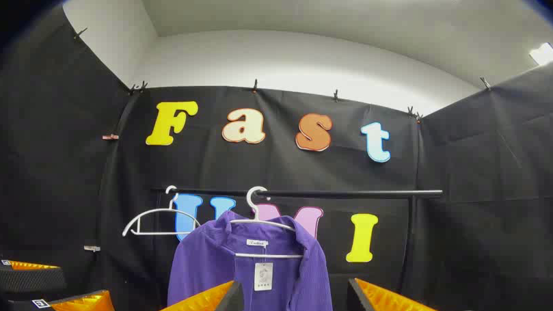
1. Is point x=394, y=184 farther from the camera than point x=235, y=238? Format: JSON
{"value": true}
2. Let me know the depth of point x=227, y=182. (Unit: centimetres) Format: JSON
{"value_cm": 106.6}
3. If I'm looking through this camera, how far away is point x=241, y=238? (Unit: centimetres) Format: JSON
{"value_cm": 51.5}
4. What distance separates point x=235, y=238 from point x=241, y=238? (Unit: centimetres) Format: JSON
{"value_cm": 1.7}
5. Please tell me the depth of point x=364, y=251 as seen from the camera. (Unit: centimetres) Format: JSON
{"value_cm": 98.9}
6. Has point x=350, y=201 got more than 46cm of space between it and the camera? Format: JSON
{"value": true}
